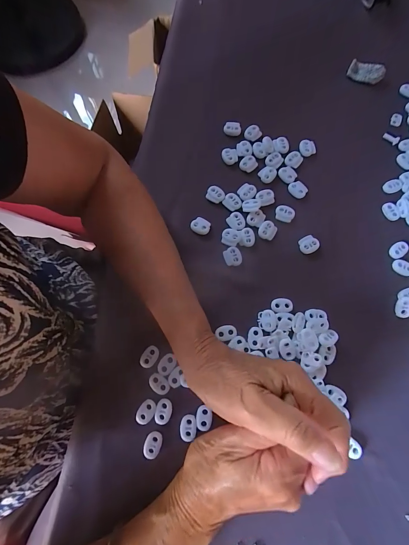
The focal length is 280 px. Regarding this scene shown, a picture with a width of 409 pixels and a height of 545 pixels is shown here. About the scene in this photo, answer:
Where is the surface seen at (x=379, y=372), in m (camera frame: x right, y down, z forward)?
(0.177, 0.101, 0.282)

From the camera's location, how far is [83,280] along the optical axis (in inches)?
14.30

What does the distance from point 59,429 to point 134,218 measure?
0.732 feet

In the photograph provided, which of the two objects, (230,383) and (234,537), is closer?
(230,383)

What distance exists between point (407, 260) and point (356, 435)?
0.192 metres

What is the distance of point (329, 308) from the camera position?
29.5cm

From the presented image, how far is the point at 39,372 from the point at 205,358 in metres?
0.134

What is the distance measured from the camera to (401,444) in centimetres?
26.2

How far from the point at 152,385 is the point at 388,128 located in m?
0.430

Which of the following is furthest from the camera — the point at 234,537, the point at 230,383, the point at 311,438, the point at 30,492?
the point at 30,492

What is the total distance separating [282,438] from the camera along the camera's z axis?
17.3cm

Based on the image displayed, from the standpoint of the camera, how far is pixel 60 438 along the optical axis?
0.284 m

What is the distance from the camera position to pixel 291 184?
13.33 inches

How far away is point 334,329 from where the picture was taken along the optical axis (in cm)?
28.7

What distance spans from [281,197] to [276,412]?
0.799 ft

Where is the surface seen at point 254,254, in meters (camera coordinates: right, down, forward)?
(0.056, -0.020, 0.317)

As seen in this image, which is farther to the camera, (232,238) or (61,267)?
(61,267)

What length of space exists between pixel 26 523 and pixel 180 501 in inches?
9.57

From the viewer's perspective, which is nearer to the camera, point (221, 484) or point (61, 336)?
point (221, 484)

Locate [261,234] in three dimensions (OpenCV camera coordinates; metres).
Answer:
(0.065, -0.044, 0.320)

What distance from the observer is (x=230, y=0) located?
0.558m

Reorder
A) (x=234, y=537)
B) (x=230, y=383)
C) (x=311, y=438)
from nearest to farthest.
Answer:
(x=311, y=438) → (x=230, y=383) → (x=234, y=537)

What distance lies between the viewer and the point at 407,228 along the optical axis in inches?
12.70
